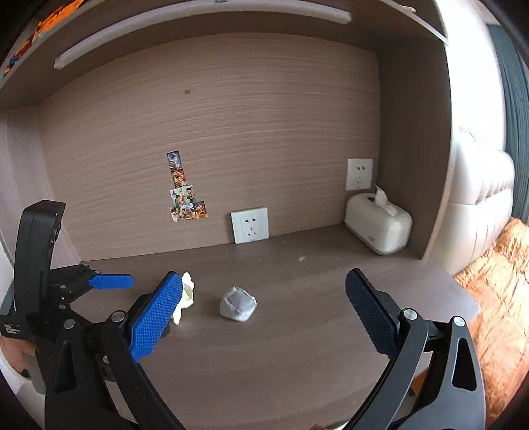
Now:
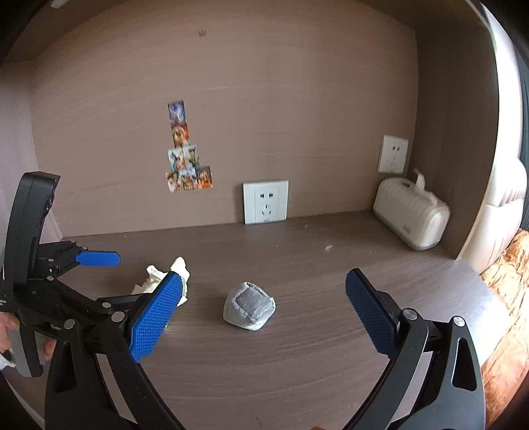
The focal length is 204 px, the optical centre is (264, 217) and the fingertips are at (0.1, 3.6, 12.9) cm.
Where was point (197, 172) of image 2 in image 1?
[194, 206]
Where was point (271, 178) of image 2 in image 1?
[253, 206]
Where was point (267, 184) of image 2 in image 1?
[250, 211]
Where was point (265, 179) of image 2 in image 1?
[249, 207]
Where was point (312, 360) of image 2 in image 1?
[285, 340]
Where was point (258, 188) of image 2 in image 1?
[243, 215]
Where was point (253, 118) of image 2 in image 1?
[234, 161]
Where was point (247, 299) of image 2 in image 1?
[235, 298]
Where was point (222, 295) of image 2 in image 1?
[219, 298]
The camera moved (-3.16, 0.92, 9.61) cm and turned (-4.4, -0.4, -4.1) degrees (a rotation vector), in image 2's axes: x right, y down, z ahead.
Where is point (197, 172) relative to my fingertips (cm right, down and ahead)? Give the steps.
In image 1: (194, 206)
Lens distortion: too large to triangulate
Depth by eye ≈ 34.2 cm
Right of the camera ≈ -11.7 cm
Down from the camera ≈ -7.9 cm
Offset = (right, down, depth) - fingertips = (-11.7, -7.9, 34.2) - (0.1, 3.6, 12.9) = (-11.8, -11.5, 21.3) cm
Would the fingertips close on that exact spot? no
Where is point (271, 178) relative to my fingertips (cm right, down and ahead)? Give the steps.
In image 1: (253, 206)
Lens distortion: small
With the camera's turn undone = (253, 206) rotated by (4.4, 0.4, 4.1) degrees = (256, 189)
Parallax in x = 256 - 271 = -15 px
Pixels from centre = 256 - 264 = -8 px
Depth = (focal length · move right - pixels from centre · move ahead) / parallax = (204 · (-3.16) - (-8) · 9.61) / (-15) = (-644.64 - (-76.88)) / (-15) = -567.76 / (-15) = 37.9 cm
Right of the camera ≈ 1.4 cm
Down from the camera ≈ -7.4 cm
Offset = (right, down, depth) - fingertips = (1.4, -7.4, 37.9) - (0.1, 3.6, 12.9) = (1.3, -11.0, 25.0) cm
Would the fingertips close on that exact spot? no
